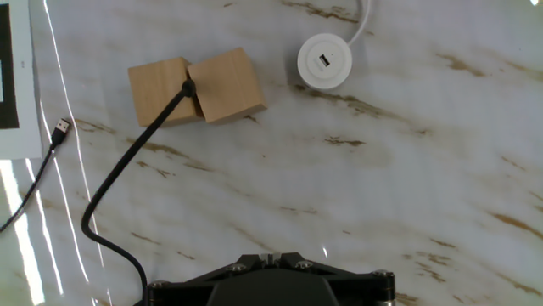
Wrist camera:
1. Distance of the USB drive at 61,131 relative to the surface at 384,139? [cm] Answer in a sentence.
As the crow flies, the surface at 384,139 to the USB drive at 61,131 is 37.9 centimeters.
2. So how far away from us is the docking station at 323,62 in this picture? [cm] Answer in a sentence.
The depth of the docking station at 323,62 is 41.7 centimeters.
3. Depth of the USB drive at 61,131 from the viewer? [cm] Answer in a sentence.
The camera is separated from the USB drive at 61,131 by 45.8 centimeters.
